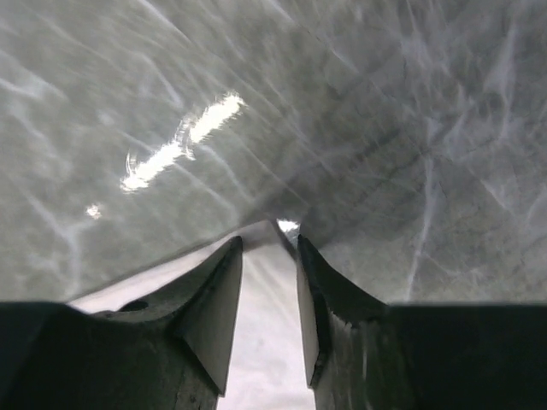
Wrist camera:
Tell me how far into the scene the surface at x=220, y=244 sits, measured from the camera. [centimeters] Leave out the unit. Answer: 16
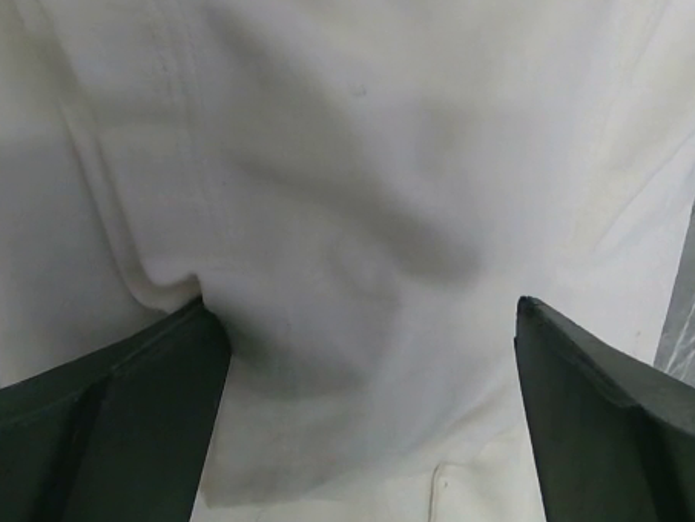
Tell me how far into the scene the surface at x=54, y=381 sits, measured from the camera. [centimeters] Leave out the unit. Answer: 9
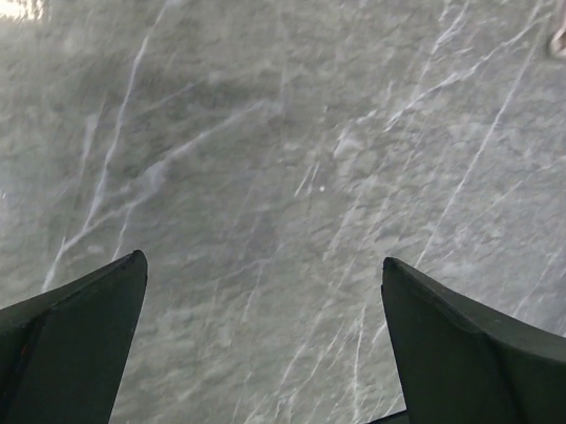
Tell me how far into the scene the surface at x=456, y=202 sits, measured from the camera. [centimeters] Leave out the unit. Answer: 38
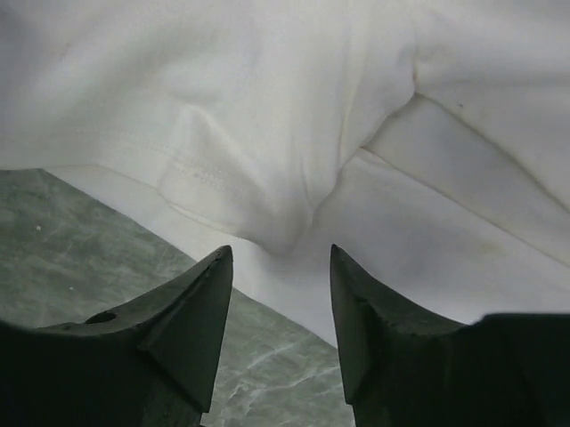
Tell me how far into the scene the surface at x=531, y=44 sits, measured from the camera. [centimeters] Leave out the unit. Answer: 12
